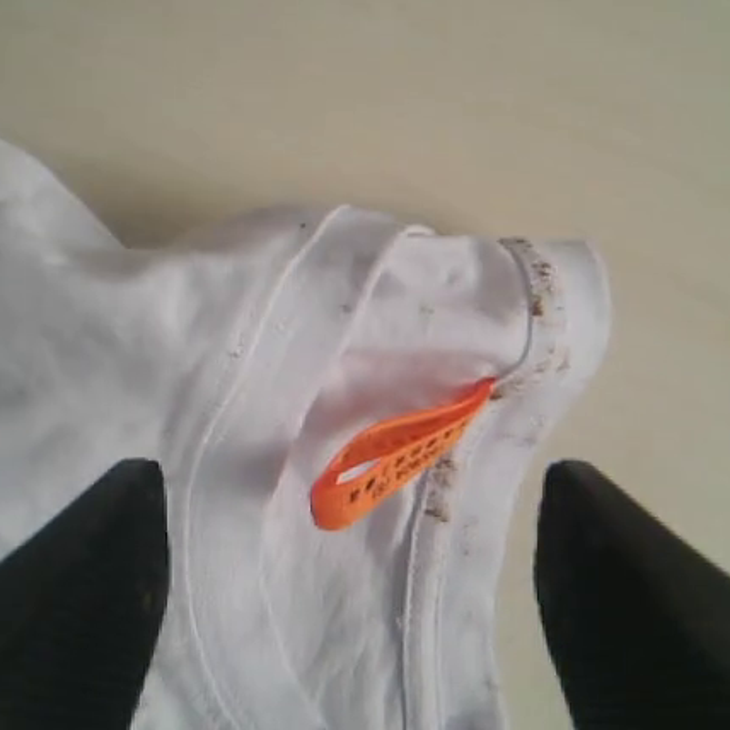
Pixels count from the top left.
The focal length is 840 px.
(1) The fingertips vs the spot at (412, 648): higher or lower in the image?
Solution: Higher
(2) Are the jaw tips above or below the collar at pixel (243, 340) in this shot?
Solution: Below
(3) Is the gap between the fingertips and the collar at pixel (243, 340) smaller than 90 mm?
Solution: Yes
